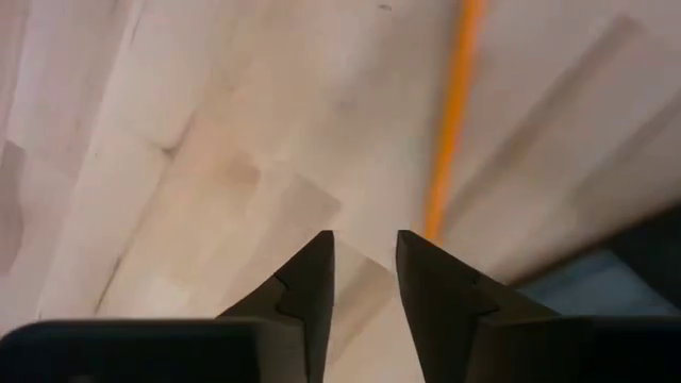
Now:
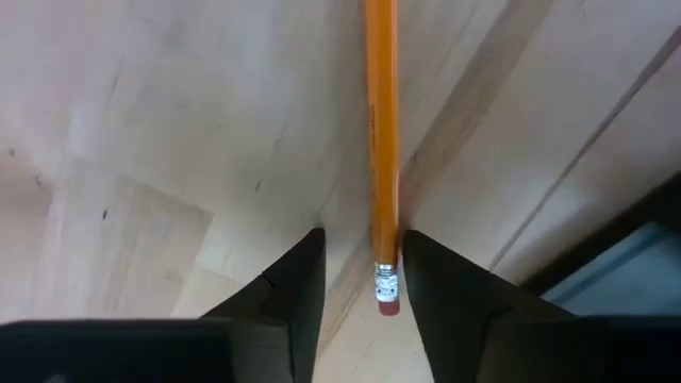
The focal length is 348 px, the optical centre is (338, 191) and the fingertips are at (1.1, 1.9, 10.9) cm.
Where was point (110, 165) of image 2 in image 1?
[294, 165]
